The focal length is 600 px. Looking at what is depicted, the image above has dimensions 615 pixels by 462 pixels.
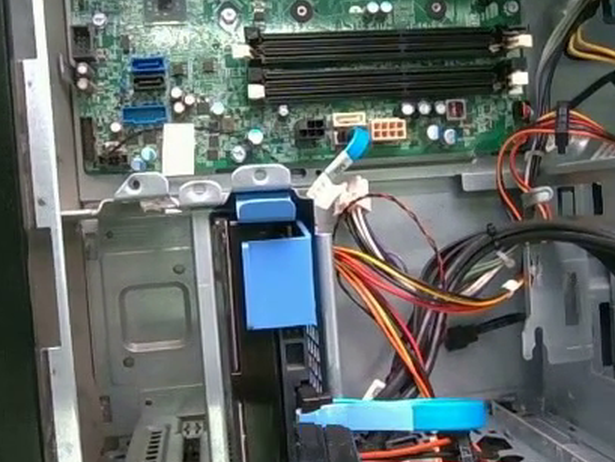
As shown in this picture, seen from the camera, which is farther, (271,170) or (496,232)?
(496,232)

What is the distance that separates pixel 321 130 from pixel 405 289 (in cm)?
9.7

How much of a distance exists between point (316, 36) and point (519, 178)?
0.435 ft

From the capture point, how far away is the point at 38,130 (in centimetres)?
15.6

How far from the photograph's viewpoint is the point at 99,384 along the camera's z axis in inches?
12.53

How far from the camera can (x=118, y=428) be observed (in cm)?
32.0

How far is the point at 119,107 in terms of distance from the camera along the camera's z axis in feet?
0.994

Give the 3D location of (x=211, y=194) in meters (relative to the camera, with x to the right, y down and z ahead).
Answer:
(-0.028, -0.010, 0.171)

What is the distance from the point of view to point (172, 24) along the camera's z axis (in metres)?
0.307

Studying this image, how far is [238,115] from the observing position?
1.032 ft

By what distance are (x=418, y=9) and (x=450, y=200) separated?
4.27 inches

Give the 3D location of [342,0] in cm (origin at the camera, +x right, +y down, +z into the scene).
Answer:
(1.9, -12.5, 32.3)

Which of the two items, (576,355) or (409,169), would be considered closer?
(576,355)

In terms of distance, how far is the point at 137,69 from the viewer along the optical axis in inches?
11.81

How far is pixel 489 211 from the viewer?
352 mm

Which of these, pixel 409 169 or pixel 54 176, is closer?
pixel 54 176

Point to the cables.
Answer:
(427, 276)

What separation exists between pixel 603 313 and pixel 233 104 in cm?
21.8
